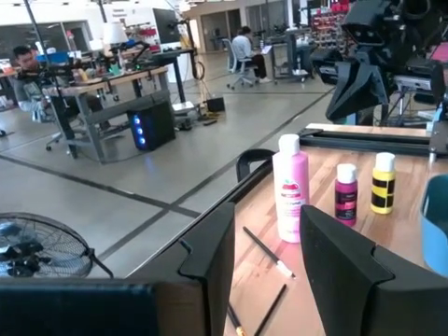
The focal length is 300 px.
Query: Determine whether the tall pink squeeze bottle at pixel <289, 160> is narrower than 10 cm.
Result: Yes.
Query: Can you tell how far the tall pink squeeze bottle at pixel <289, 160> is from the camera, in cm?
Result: 41.1
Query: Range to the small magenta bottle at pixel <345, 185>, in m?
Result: 0.451
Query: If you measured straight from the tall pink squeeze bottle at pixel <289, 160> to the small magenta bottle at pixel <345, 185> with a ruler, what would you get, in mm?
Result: 105
